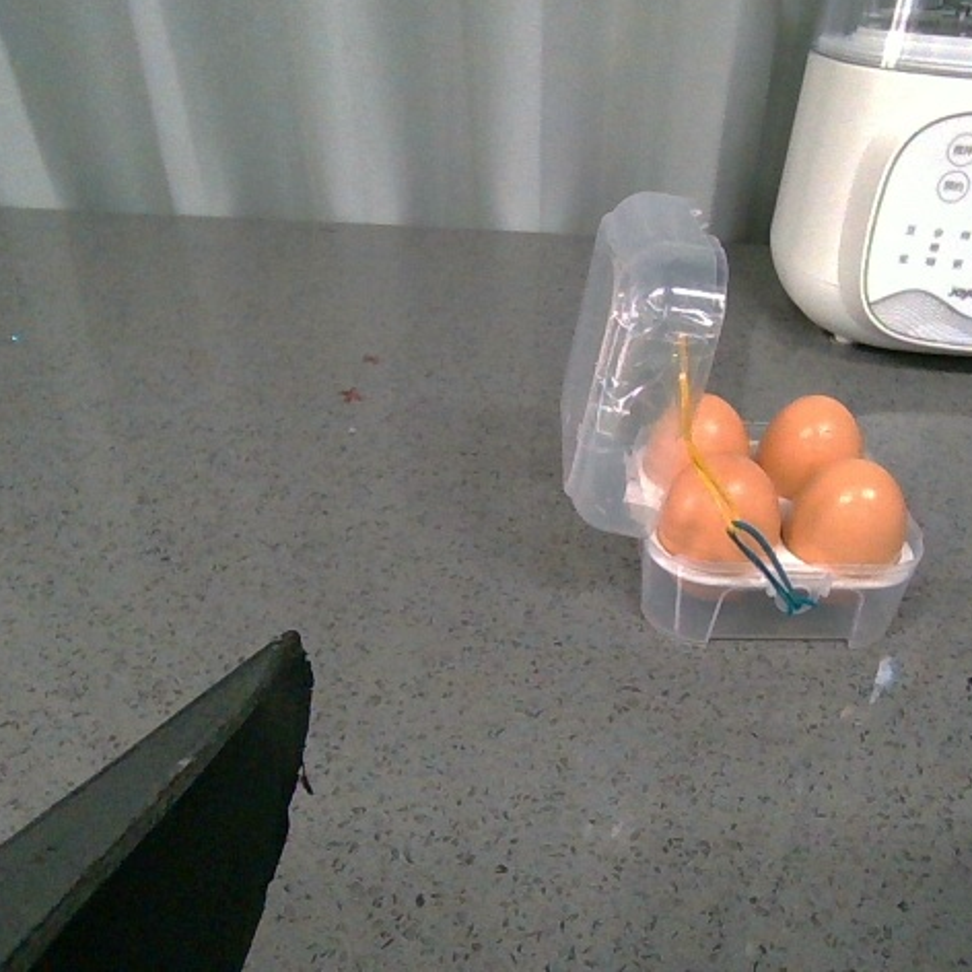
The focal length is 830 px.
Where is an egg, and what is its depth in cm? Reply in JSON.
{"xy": [849, 517], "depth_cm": 27.6}
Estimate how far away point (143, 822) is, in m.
0.068
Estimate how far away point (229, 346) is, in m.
0.500
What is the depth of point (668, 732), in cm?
25.8
